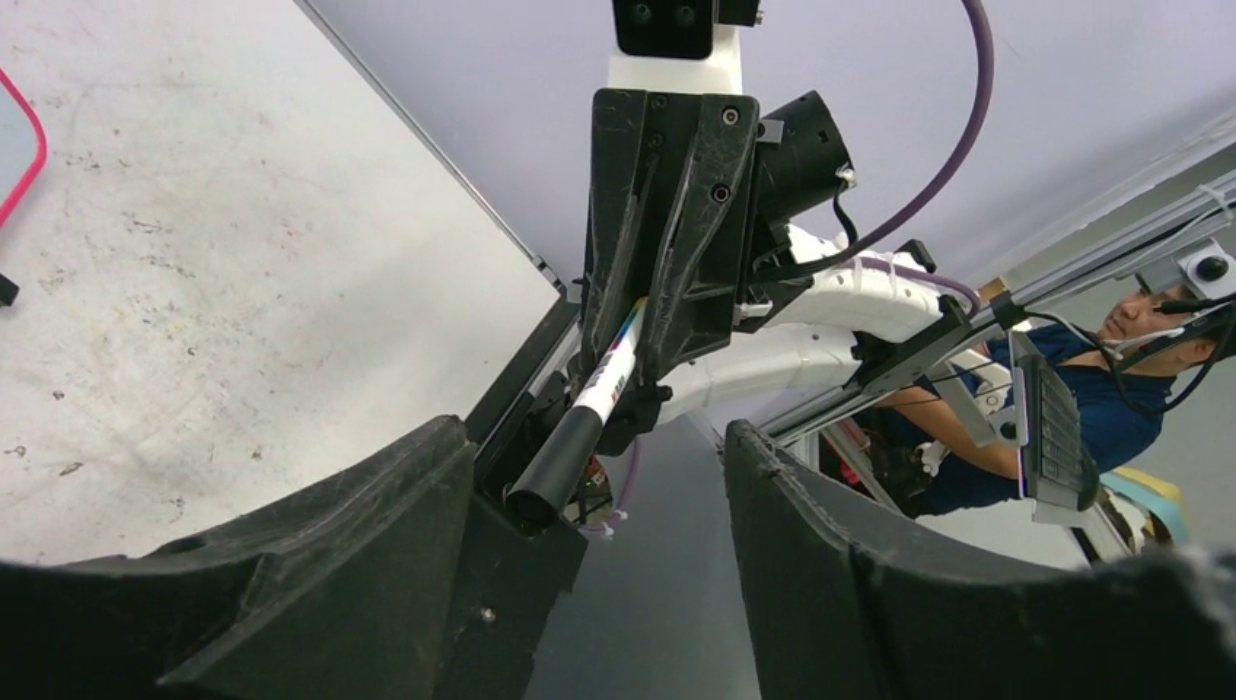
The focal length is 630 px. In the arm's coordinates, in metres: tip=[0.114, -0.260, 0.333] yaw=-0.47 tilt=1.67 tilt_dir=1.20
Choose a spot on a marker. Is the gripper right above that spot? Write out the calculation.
Marker: pixel (538, 496)
Going straight down, the gripper lands at: (581, 436)
Gap right in the image ≈ -0.011 m
Gap up in the image ≈ -0.024 m
Image right, in the arm's axes = (cos(yaw), sin(yaw)) = (cos(-0.47), sin(-0.47)) = (0.892, -0.453)
Image up, in the arm's axes = (-sin(yaw), cos(yaw)) = (0.453, 0.892)
Move = gap right × image right + gap up × image up = -0.011 × (0.892, -0.453) + (-0.024) × (0.453, 0.892) = (-0.021, -0.016) m
Target = tip + move = (0.114, -0.260) + (-0.021, -0.016) = (0.093, -0.276) m
Length of the move = √((-0.021)² + (-0.016)²) = 0.026 m
Lined up (within 0.02 m)? 0.026 ≥ 0.02, so no
